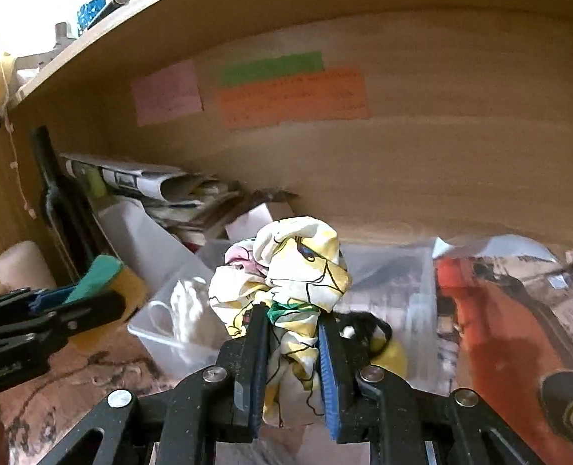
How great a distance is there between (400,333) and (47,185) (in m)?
0.454

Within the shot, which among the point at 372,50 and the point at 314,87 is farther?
the point at 314,87

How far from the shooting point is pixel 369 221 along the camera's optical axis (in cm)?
40.8

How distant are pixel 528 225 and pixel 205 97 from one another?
0.484 m

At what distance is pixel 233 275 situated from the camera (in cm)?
13.4

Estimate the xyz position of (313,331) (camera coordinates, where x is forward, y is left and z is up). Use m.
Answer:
(0.102, -0.009, -0.034)

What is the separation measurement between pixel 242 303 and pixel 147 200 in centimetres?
32.0

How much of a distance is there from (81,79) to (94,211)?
0.187 m

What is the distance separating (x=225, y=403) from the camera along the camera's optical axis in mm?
71

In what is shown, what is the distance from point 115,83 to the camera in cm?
45.0

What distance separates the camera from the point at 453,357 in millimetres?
246

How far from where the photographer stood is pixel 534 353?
8.41 inches

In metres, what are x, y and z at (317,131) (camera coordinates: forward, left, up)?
(0.378, -0.039, 0.130)

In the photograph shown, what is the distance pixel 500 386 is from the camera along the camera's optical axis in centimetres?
19.9

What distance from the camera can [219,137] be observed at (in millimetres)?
436

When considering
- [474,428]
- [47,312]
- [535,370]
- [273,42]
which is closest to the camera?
[474,428]

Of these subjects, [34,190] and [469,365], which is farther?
[34,190]
